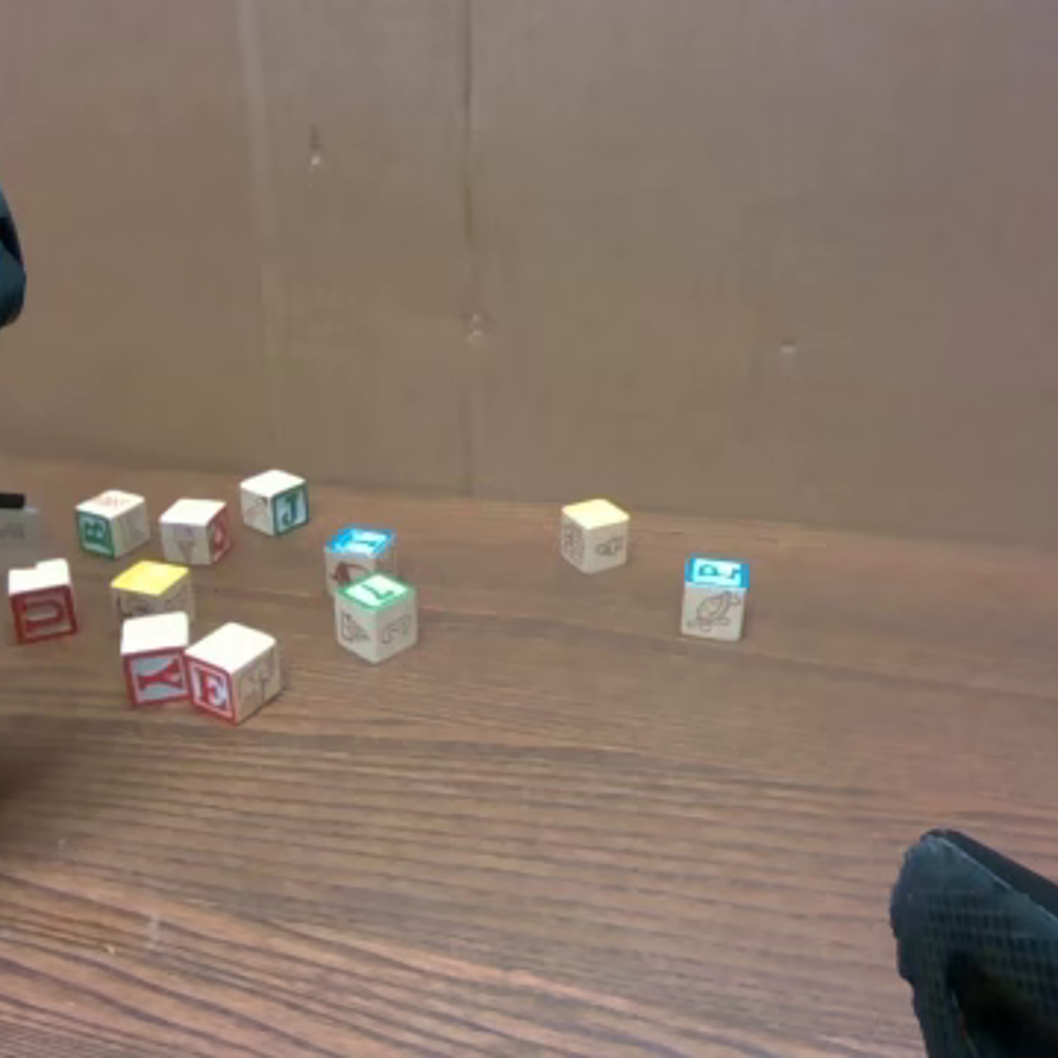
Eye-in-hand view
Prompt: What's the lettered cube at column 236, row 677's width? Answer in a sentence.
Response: In reality, the lettered cube at column 236, row 677 is 4.5 cm wide.

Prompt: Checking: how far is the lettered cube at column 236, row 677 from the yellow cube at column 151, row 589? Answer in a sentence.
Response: Going straight from the lettered cube at column 236, row 677 to the yellow cube at column 151, row 589 covers 9.1 cm.

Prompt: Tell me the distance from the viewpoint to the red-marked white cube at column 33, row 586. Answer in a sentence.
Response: The z-distance from the camera to the red-marked white cube at column 33, row 586 is 48.5 cm.

